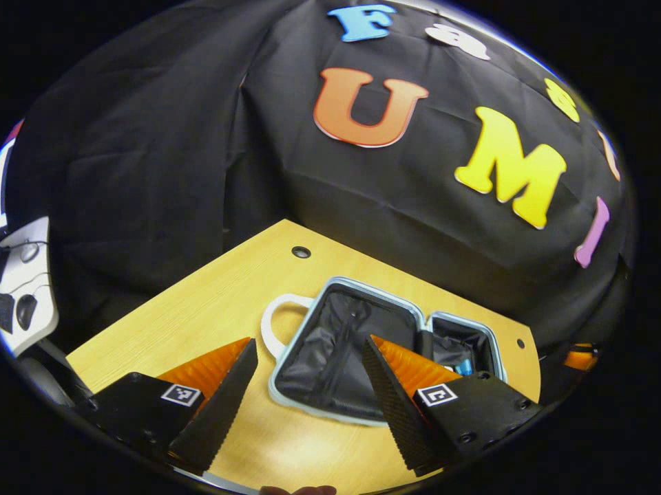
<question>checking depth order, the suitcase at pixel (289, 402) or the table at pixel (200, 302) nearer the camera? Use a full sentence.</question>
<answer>Of the suitcase at pixel (289, 402) and the table at pixel (200, 302), the shallower in depth is the suitcase.</answer>
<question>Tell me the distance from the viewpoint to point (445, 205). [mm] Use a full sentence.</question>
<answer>The estimated depth of point (445, 205) from the camera is 511 millimetres.</answer>
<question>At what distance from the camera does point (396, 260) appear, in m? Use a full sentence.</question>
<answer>Measured from the camera, point (396, 260) is 0.635 metres away.</answer>
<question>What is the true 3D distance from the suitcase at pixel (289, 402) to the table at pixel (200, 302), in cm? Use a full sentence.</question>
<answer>In the real scene, the suitcase at pixel (289, 402) and the table at pixel (200, 302) are separated by 24.9 centimetres, point to point.</answer>
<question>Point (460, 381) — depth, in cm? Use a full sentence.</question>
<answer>Measured from the camera, point (460, 381) is 6.7 centimetres away.</answer>
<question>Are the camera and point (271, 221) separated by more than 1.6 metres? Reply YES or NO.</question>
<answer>NO.</answer>
